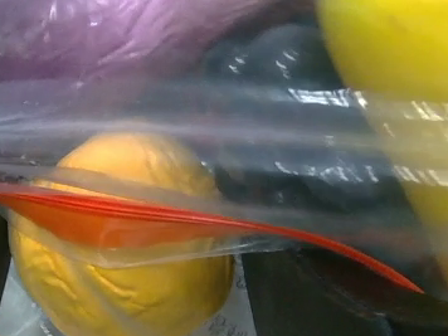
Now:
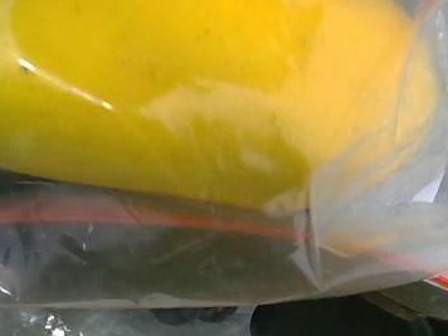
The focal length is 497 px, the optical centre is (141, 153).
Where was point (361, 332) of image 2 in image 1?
on the gripper
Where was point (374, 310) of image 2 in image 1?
on the gripper
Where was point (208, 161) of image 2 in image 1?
out of view
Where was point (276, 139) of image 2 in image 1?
out of view
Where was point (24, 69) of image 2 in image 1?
out of view
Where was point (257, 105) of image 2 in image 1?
out of view
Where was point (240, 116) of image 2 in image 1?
out of view
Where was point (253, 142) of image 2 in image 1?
out of view
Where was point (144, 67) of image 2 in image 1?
out of view
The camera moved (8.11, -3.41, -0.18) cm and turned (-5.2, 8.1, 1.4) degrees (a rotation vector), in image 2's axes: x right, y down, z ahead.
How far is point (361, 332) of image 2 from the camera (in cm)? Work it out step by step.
In image 1: it moves with the camera, so can't triangulate
Depth: about 8.1 cm
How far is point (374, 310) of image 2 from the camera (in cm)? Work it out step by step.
In image 1: it moves with the camera, so can't triangulate
Depth: about 7.7 cm
